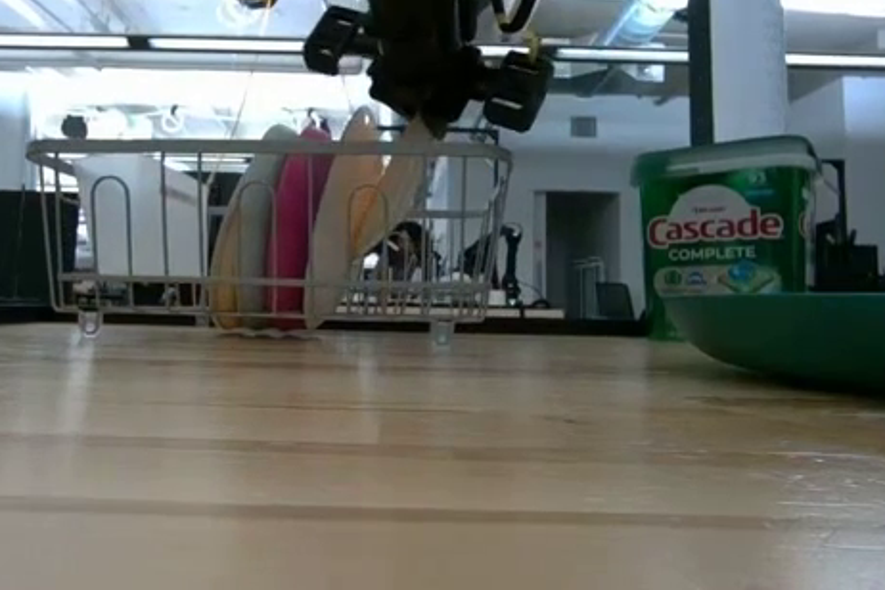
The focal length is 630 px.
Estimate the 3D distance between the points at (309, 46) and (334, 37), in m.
0.020
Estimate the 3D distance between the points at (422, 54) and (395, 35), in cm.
2.3
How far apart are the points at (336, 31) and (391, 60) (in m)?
0.064
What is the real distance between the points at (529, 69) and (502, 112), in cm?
3.4
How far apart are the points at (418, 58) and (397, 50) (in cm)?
1.5
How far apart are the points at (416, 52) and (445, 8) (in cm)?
3.5
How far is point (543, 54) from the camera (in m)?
0.422
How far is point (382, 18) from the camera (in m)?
0.391
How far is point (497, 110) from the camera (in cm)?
41.7
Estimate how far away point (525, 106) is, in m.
0.408
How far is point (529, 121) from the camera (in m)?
0.413
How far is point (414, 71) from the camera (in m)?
0.425
